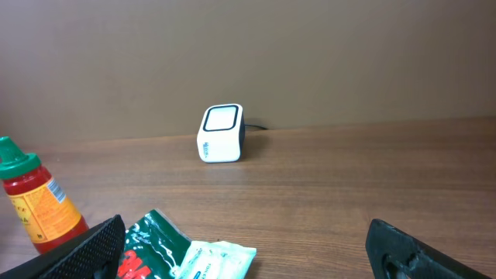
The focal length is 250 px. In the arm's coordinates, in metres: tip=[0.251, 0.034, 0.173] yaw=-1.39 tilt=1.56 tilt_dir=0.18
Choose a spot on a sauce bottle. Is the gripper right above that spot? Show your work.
Sauce bottle: at (50, 217)
Where the gripper would land: below the image
Error right in the image ≈ -0.265 m
Error up in the image ≈ 0.168 m
Image right, in the arm's axes = (cos(yaw), sin(yaw)) = (cos(-1.39), sin(-1.39)) = (0.180, -0.984)
Image up, in the arm's axes = (-sin(yaw), cos(yaw)) = (0.984, 0.180)
Move = error right × image right + error up × image up = -0.265 × (0.180, -0.984) + 0.168 × (0.984, 0.180) = (0.118, 0.291) m
New position = tip + move = (0.251, 0.034) + (0.118, 0.291) = (0.369, 0.325) m
Length of the move = √(0.118² + 0.291²) = 0.314 m
Lined up (within 0.02 m)? 0.314 ≥ 0.02, so no
